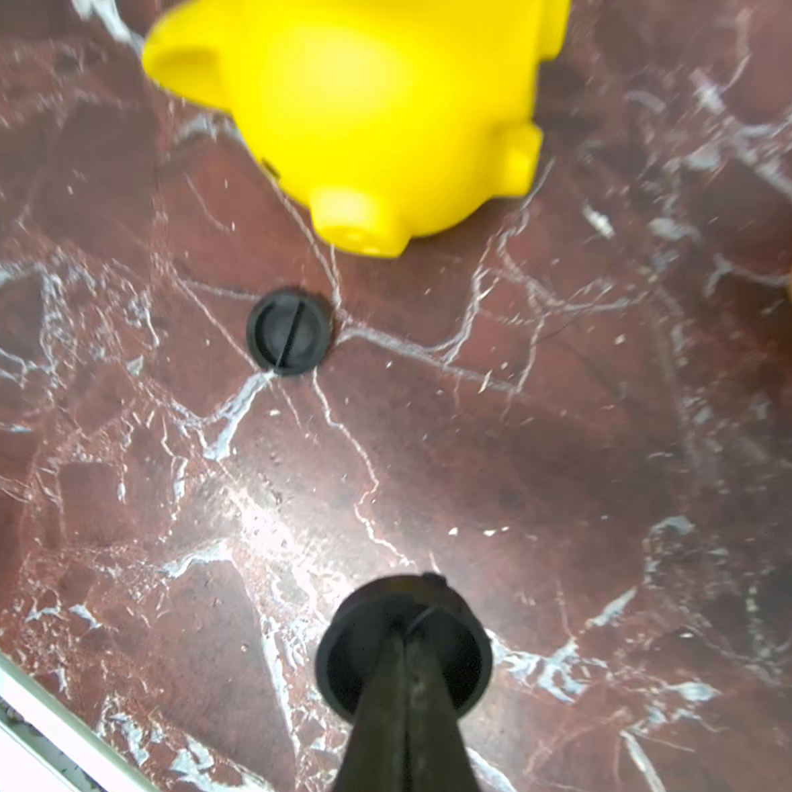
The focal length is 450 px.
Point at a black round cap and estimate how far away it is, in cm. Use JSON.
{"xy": [289, 323], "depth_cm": 19.2}
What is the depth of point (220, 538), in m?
0.20
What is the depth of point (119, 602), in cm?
20.0
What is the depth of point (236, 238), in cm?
20.1
